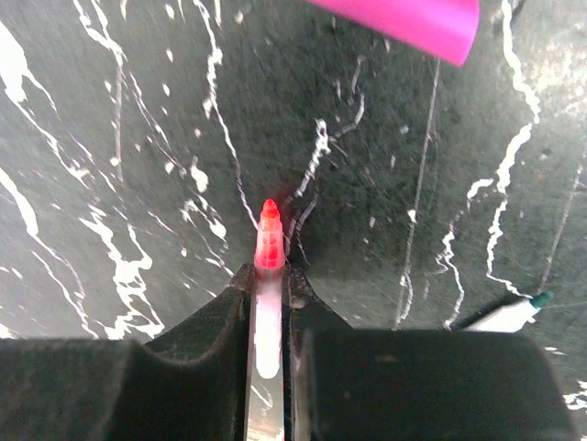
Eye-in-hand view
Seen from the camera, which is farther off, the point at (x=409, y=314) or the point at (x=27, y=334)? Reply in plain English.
The point at (x=27, y=334) is deeper.
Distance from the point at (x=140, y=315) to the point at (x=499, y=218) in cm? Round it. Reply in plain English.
They're about 17 centimetres apart.
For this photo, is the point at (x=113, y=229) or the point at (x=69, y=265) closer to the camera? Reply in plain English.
Closer: the point at (x=113, y=229)
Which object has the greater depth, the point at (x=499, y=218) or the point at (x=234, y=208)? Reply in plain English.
The point at (x=234, y=208) is deeper.
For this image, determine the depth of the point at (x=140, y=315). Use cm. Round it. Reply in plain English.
About 20 centimetres from the camera.
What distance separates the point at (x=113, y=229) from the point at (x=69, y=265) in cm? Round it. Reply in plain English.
roughly 5 centimetres
